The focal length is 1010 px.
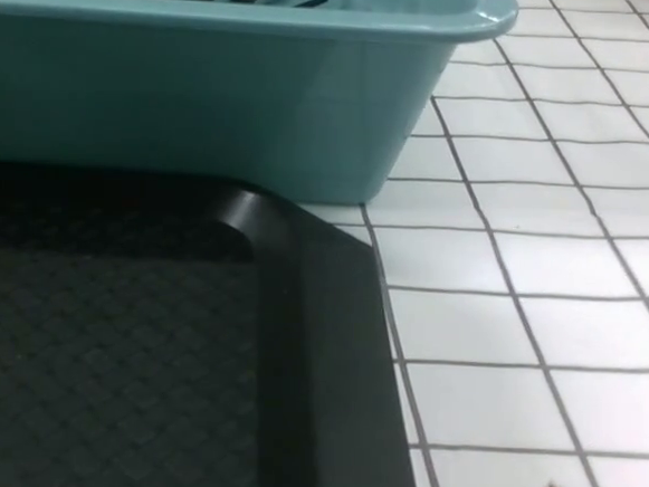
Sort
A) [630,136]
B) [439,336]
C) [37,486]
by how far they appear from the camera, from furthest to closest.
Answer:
[630,136] > [439,336] > [37,486]

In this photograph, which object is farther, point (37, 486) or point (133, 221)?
point (133, 221)

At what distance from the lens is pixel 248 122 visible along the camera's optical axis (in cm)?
40.0

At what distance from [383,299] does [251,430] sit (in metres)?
0.089

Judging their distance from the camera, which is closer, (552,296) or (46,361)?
(46,361)

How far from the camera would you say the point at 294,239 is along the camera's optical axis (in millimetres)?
385

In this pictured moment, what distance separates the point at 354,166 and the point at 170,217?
78 mm

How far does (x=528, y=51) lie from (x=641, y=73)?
0.197 feet

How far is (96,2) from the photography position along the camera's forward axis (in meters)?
0.349

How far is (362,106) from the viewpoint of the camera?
0.390 metres

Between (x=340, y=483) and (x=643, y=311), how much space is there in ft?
0.573

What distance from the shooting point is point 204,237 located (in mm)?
409

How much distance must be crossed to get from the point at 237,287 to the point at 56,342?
75 mm

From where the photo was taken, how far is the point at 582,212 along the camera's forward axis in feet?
1.506

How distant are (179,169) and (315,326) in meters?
0.118

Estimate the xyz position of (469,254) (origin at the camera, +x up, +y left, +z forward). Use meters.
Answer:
(-0.005, -0.058, 0.423)

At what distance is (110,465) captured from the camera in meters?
0.301

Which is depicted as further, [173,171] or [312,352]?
[173,171]

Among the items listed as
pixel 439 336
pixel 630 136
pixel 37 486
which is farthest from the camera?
pixel 630 136

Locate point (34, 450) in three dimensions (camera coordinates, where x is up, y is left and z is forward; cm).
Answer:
(-6.4, 8.9, 30.1)

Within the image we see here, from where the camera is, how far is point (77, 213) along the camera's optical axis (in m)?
0.410

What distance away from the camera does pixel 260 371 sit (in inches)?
13.68

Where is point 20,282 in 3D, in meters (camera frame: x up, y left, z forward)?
(-0.014, 0.113, 0.369)
